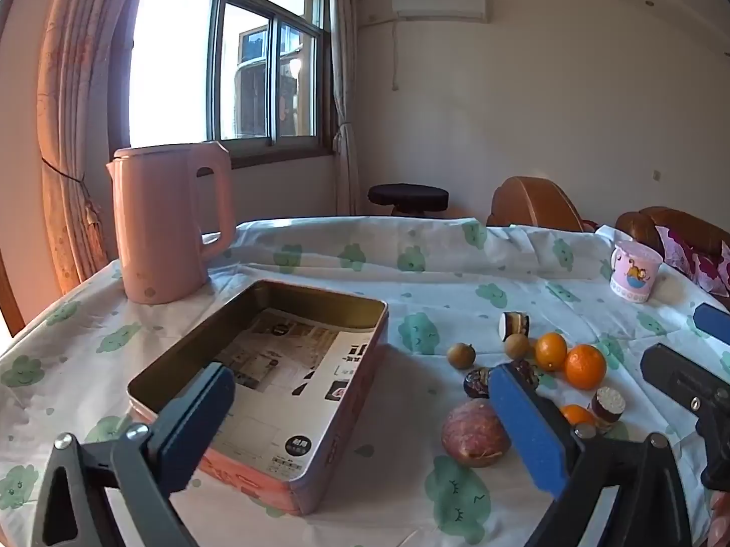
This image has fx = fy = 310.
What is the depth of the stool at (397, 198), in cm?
223.3
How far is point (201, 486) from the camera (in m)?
0.148
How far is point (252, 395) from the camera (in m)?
0.230
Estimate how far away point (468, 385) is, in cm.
23.1
